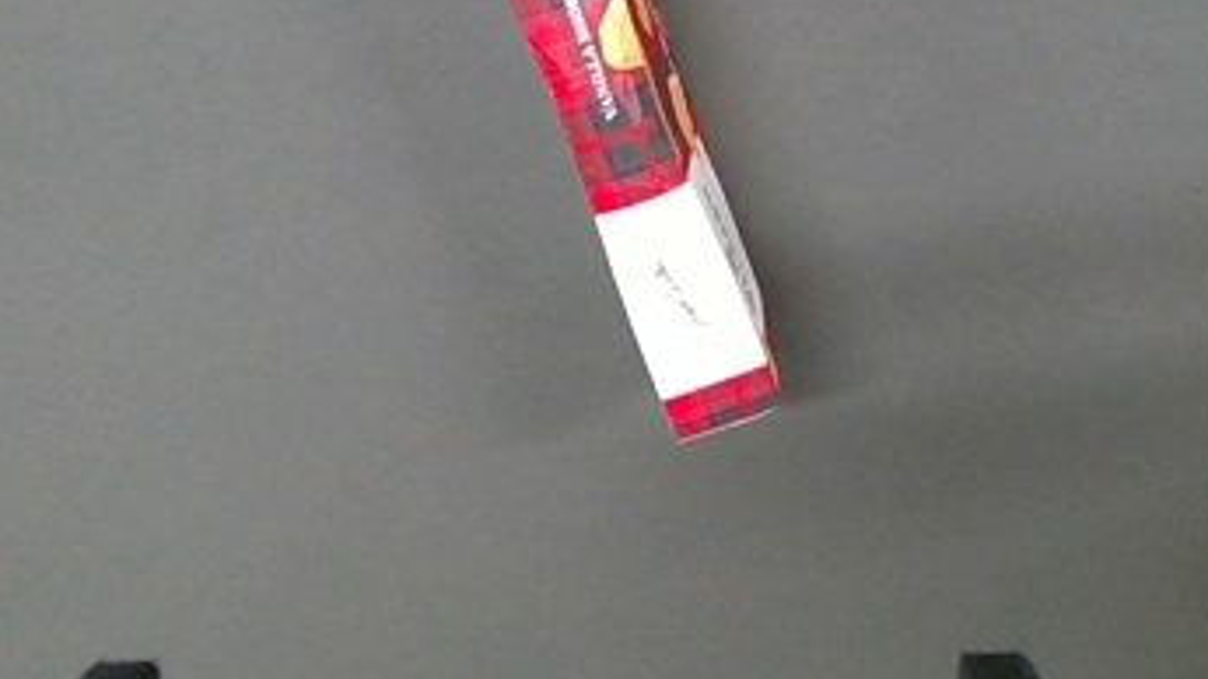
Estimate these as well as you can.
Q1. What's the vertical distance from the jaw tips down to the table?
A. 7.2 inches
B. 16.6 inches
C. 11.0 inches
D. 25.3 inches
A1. B.

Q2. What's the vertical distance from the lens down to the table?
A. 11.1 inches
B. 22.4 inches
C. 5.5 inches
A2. B.

